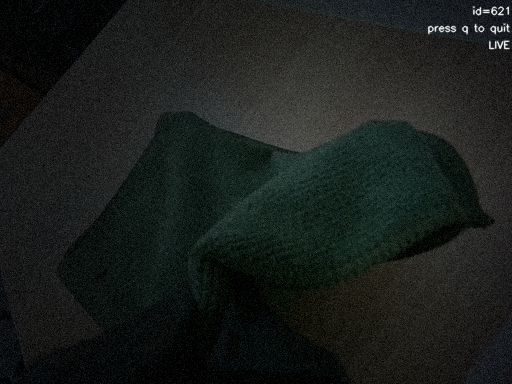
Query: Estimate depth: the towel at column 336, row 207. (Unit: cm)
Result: 8.5
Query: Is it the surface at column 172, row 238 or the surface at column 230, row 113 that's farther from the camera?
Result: surface at column 230, row 113
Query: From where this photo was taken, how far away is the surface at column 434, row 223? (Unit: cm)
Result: 7.8
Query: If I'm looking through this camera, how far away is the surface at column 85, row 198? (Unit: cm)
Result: 36.1
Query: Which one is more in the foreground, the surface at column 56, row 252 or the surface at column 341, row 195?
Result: surface at column 341, row 195
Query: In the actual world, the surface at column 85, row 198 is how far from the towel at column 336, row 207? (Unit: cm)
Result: 35.5
